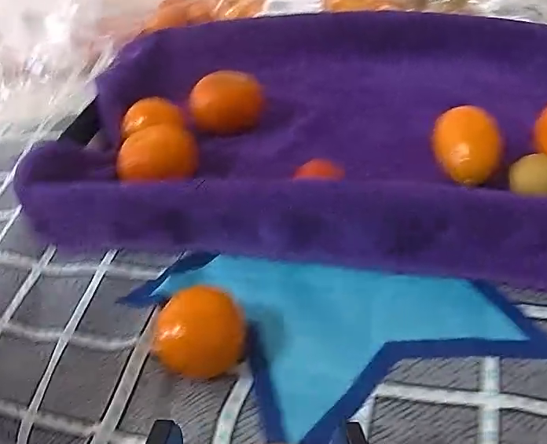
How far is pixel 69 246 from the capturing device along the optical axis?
8.92 inches

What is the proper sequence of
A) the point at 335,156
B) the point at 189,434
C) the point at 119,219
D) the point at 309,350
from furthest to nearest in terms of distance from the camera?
the point at 335,156
the point at 119,219
the point at 309,350
the point at 189,434

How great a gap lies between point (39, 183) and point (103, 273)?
60mm

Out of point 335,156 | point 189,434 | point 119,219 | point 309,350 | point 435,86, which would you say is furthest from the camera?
point 435,86

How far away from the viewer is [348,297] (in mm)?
183

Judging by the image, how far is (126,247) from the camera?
0.217 metres

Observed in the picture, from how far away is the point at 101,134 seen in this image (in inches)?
10.74

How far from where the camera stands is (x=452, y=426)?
0.448 ft

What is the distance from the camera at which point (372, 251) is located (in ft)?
0.597

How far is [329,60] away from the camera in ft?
1.075

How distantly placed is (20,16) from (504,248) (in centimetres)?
45.6

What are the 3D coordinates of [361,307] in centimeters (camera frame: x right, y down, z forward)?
(3.3, 3.2, 17.8)

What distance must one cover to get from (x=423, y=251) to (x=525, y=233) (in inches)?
1.56

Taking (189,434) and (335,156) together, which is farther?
(335,156)

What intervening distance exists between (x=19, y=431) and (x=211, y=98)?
0.629ft

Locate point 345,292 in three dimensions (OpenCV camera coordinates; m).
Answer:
(0.028, 0.027, 0.185)

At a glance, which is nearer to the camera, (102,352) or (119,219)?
(102,352)

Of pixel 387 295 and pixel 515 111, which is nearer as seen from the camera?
pixel 387 295

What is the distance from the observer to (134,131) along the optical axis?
26.1cm

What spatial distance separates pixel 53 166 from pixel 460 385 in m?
0.216

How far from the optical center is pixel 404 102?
276 millimetres

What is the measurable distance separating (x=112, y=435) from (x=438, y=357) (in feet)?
0.386

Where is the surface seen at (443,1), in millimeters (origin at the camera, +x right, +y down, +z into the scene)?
(130, -176, 334)
